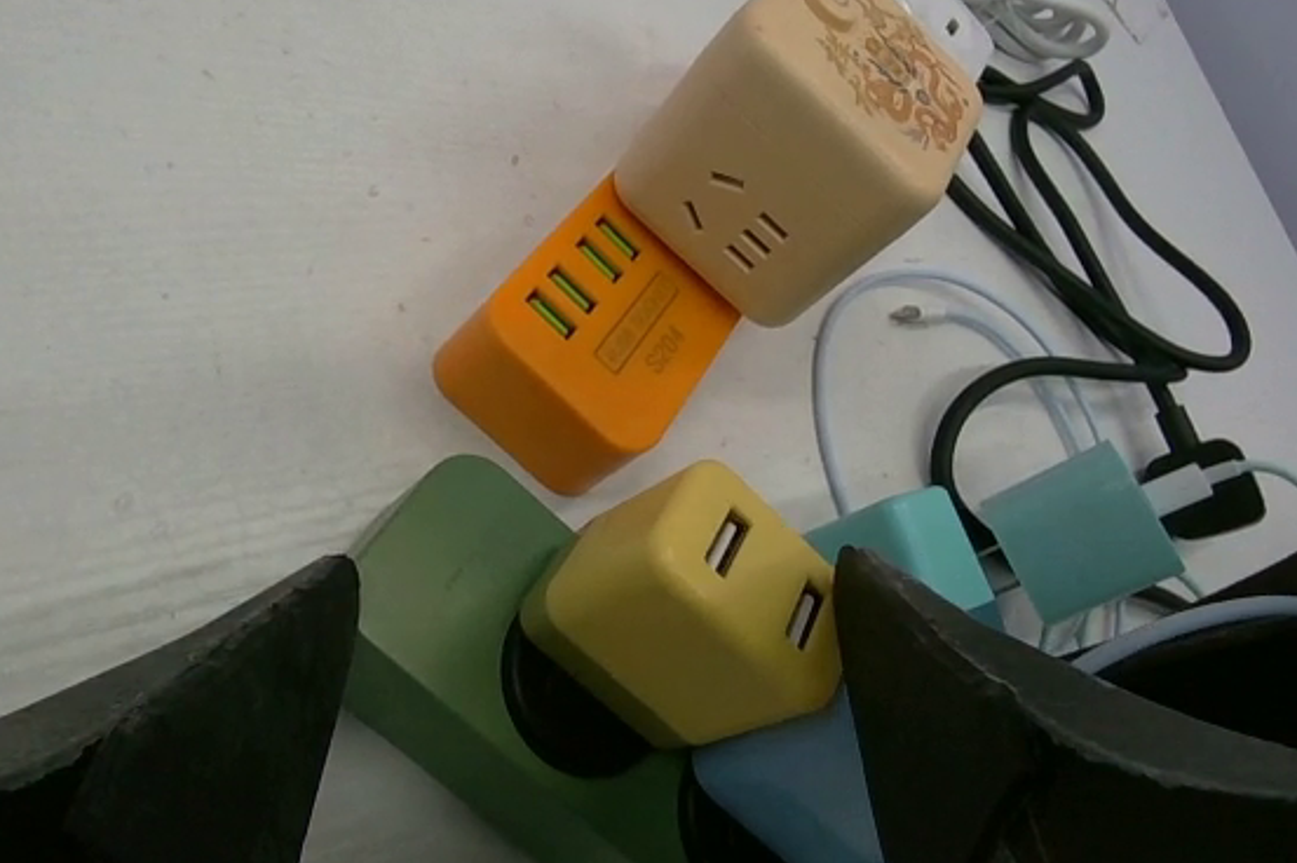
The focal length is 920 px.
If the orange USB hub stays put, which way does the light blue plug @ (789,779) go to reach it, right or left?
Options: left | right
left
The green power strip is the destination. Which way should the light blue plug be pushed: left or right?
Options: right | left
left
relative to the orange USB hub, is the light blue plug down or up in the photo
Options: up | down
down
